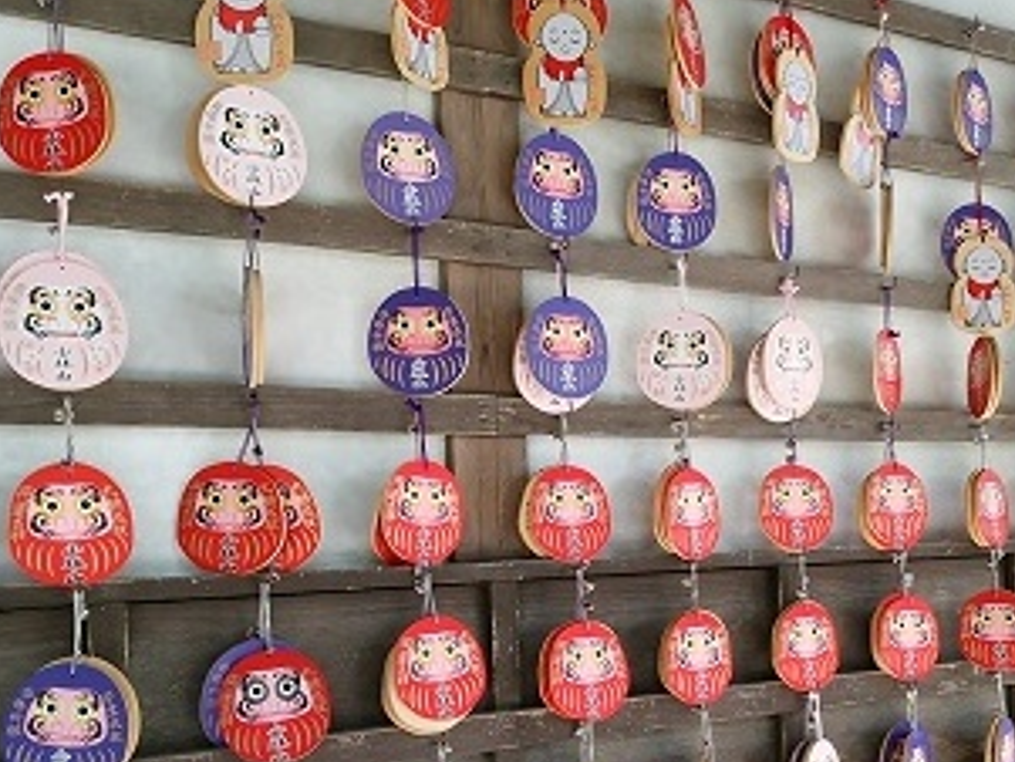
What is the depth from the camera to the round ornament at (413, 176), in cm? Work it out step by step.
Opposite edges: (407, 111), (407, 227)
Real size across the line of sight ≈ 9.6 cm
Apparent size = 227 - 111 = 116 px
Focal length ≈ 1170 px
Depth = focal length × real size / apparent size = 1170 × 9.6 / 116 = 96.8 cm
